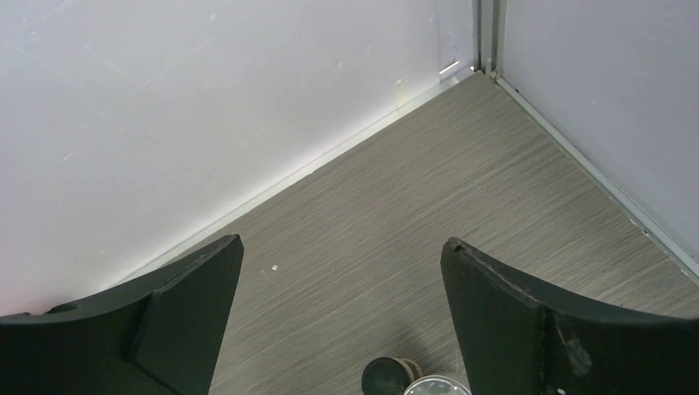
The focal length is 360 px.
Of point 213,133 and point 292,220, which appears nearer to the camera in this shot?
point 213,133

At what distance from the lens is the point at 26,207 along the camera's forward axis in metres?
0.416

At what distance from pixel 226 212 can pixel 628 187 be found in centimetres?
53.5

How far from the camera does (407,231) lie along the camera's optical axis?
45.2cm

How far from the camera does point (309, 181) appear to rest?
20.95 inches

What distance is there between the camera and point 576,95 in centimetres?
40.7

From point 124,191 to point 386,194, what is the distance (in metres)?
0.341

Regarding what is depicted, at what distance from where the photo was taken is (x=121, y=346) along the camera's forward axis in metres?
0.072

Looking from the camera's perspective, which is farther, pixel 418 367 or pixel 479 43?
pixel 479 43

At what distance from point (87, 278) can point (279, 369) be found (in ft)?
1.182

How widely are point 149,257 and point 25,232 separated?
6.69 inches

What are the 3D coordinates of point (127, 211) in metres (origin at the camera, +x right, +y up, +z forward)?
(-0.299, -0.014, 0.486)

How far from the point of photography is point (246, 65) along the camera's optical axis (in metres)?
0.390

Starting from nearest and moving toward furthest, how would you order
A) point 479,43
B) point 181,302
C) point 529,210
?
point 181,302
point 529,210
point 479,43

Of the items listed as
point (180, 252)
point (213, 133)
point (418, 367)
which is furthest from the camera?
point (180, 252)

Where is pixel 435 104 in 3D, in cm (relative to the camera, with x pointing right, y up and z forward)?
(13.0, 14.0, 51.2)

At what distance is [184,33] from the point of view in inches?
13.28

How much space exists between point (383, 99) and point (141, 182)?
0.348 metres

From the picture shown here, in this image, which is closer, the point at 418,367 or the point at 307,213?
the point at 418,367

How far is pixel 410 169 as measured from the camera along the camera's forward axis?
0.484 m

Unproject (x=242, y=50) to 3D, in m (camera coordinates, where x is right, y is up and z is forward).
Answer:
(-0.108, 0.160, 0.375)

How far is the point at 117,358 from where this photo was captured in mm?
70

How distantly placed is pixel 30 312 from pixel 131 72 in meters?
0.477
